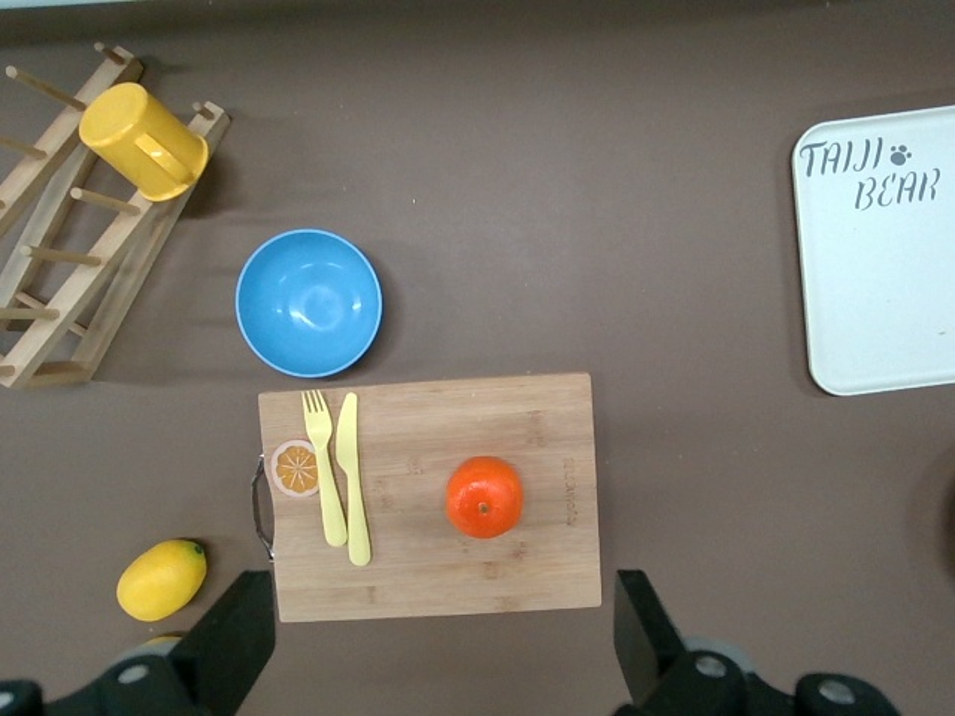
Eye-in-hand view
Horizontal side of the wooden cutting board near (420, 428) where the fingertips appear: right
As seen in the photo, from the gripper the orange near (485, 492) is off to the right.
